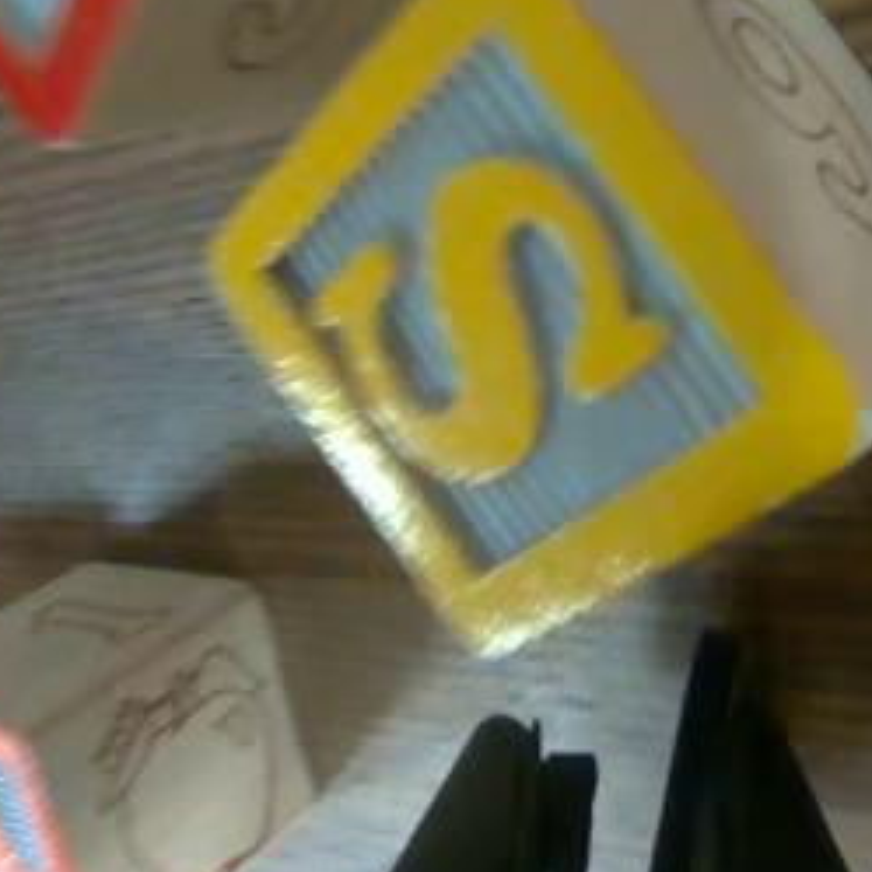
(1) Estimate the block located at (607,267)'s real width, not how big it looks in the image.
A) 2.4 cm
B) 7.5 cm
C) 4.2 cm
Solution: C
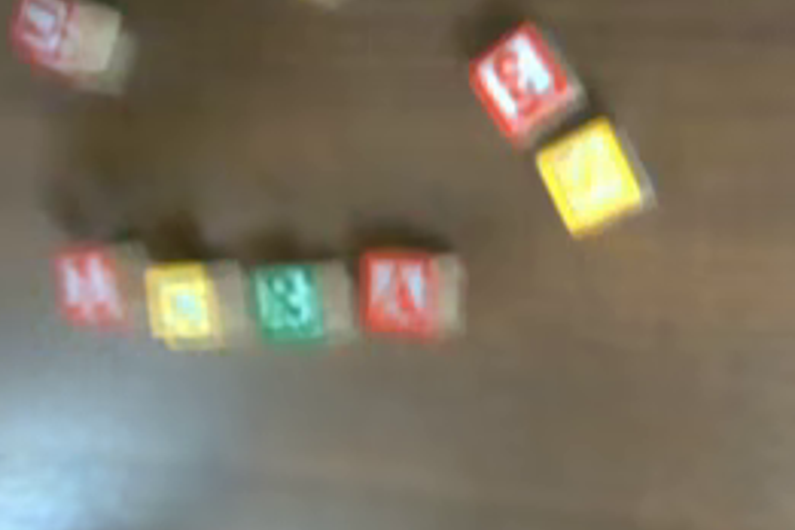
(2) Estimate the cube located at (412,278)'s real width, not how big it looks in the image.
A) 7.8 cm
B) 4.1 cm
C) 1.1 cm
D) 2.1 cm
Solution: B
